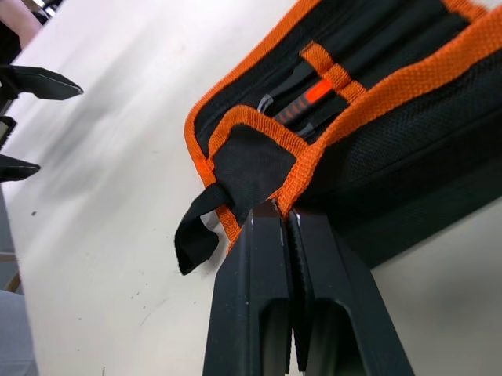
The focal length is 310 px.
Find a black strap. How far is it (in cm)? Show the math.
Location: (196, 242)
Opposite edges: (180, 270), (222, 188)
Apparent span = √((222 − 180)² + (270 − 188)²) = 92 px
True span ≈ 4.9 cm
Distance = focal length × true span ÷ apparent span = 310 × 4.9 ÷ 92 = 16.5 cm
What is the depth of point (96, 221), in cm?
23.9
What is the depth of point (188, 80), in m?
0.252
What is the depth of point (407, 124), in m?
0.095
